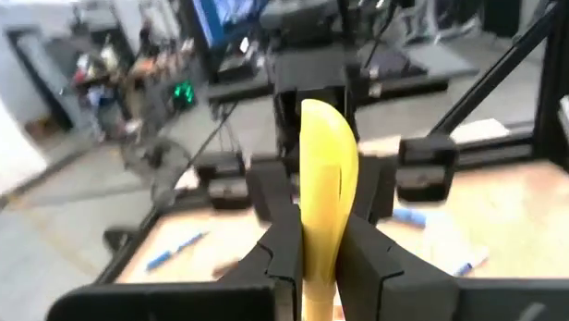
Out of pixel (514, 159) and pixel (383, 180), the one further from the camera is pixel (514, 159).
The z-distance from the camera to the yellow marker at (321, 229) is 0.08 m.
Between pixel (461, 254) and pixel (484, 24), the one that lies farther from the camera is pixel (484, 24).
